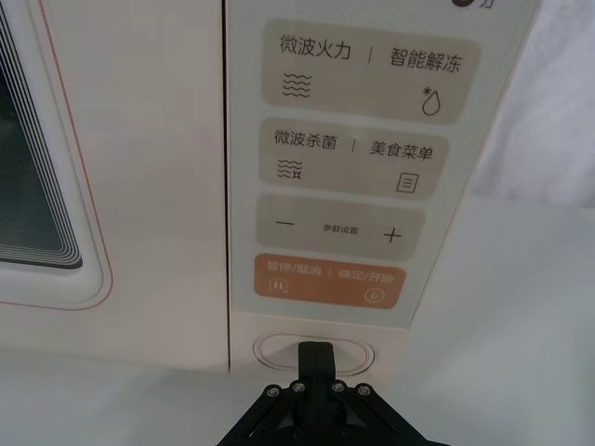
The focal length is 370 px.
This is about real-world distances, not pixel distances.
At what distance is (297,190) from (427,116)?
0.150 ft

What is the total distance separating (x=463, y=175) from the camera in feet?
0.383

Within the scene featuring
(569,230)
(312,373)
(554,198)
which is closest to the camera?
(312,373)

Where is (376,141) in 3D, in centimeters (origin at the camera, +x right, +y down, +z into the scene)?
(2.4, -2.6, 11.2)

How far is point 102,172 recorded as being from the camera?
125mm

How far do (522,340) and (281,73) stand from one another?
24.5 cm

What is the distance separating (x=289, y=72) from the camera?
0.102 m

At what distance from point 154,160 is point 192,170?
13 mm

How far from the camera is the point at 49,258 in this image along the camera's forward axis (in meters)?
0.157

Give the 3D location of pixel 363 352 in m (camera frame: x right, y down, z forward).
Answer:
(0.031, 0.059, 0.170)

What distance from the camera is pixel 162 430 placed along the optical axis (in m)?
0.176

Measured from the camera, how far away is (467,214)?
373mm

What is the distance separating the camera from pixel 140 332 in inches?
6.82

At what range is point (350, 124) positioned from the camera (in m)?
0.110

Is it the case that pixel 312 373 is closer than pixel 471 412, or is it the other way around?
pixel 312 373

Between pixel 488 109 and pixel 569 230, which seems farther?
pixel 569 230

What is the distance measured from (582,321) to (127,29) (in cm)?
33.1
